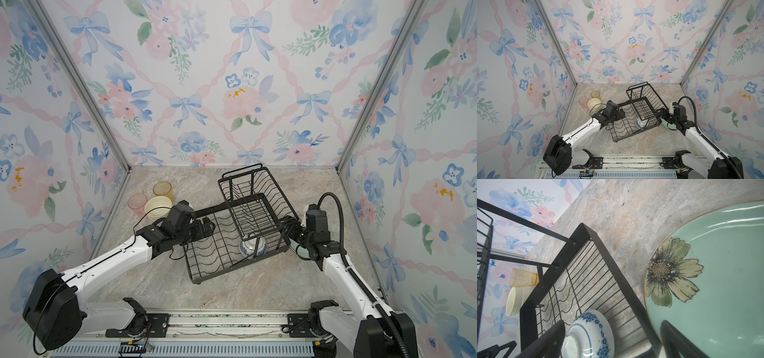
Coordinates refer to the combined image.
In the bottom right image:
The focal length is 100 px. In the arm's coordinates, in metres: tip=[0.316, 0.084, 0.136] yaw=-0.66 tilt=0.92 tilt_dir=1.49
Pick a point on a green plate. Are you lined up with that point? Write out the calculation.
Green plate: at (717, 279)
Going straight down, the gripper lands at: (643, 312)
Gap right in the image: about 0.097 m
Gap up in the image: about 0.044 m
Image right, in the arm's axes = (cos(yaw), sin(yaw)) = (cos(-0.66), sin(-0.66)) = (0.790, -0.613)
Image up, in the arm's axes = (-sin(yaw), cos(yaw)) = (0.613, 0.790)
Move = gap right * image right + gap up * image up = 0.097 * (0.790, -0.613) + 0.044 * (0.613, 0.790) = (0.104, -0.025) m
New position = tip + move = (0.316, 0.084) + (0.104, -0.025) = (0.420, 0.059) m
Length of the move = sqrt(0.104^2 + (-0.025)^2) = 0.107 m
Lined up (within 0.02 m)? 0.107 >= 0.02, so no
